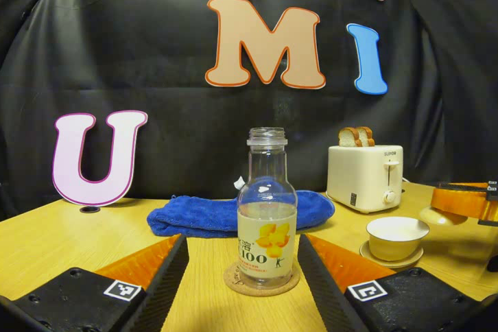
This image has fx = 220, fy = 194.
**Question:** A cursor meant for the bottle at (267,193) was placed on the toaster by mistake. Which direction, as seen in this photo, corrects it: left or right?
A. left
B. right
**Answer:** A

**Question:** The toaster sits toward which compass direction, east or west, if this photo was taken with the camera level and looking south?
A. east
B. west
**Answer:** B

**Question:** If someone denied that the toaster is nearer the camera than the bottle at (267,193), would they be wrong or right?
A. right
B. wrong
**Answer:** A

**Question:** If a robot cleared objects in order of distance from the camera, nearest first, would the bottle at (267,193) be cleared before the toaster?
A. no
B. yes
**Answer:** B

